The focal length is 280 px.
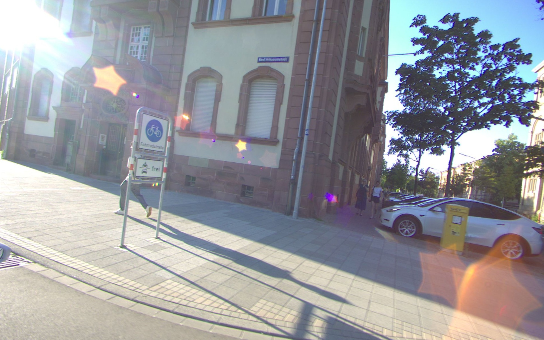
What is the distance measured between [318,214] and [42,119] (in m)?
15.6

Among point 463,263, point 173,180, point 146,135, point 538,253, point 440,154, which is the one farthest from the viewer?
point 440,154

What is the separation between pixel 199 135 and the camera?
11.2m

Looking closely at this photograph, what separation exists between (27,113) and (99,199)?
40.1ft

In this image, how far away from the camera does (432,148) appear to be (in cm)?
2427

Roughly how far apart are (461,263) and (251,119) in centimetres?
784

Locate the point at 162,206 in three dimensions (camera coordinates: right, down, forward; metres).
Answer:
(-3.26, 0.81, 8.22)

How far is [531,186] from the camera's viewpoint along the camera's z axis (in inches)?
1533

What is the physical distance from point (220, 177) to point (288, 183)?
2.84 metres

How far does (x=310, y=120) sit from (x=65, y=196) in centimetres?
740

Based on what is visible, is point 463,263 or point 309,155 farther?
point 309,155

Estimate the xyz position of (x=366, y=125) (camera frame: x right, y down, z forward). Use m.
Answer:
(5.15, -2.75, 15.48)

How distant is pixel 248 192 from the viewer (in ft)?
34.4

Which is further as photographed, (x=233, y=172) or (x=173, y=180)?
(x=173, y=180)

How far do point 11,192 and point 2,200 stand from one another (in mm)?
1220

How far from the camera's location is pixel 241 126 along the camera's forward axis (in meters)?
10.5

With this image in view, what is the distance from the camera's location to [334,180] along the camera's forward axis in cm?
1176

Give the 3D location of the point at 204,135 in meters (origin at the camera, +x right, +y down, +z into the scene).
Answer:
(-2.70, -1.61, 11.02)

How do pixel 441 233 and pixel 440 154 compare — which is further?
pixel 440 154

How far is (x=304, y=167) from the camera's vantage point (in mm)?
8878

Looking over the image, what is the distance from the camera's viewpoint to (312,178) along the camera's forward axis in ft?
30.1

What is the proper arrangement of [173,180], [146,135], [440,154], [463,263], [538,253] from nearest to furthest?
[146,135] → [463,263] → [538,253] → [173,180] → [440,154]

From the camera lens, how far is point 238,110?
1061 centimetres
